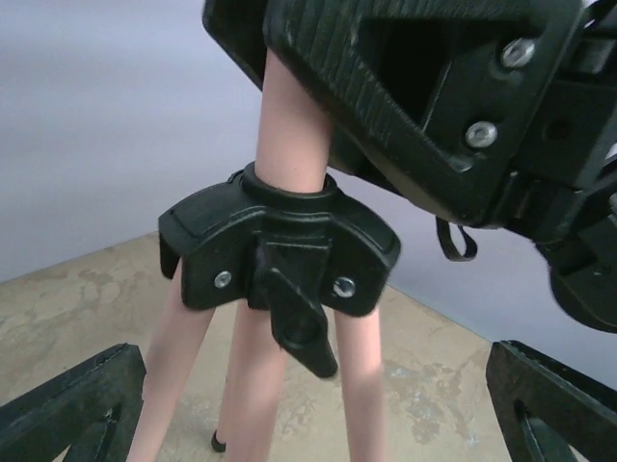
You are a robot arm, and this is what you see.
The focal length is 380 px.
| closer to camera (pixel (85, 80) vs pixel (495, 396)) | Pixel (495, 396). |
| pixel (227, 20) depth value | 8.3 cm. |
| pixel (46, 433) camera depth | 6.4 cm. |
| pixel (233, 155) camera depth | 70.8 cm. |
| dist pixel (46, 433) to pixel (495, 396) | 9.6 cm. |
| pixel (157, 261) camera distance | 56.7 cm. |
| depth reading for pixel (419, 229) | 64.3 cm. |
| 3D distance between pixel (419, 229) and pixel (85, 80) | 52.9 cm. |
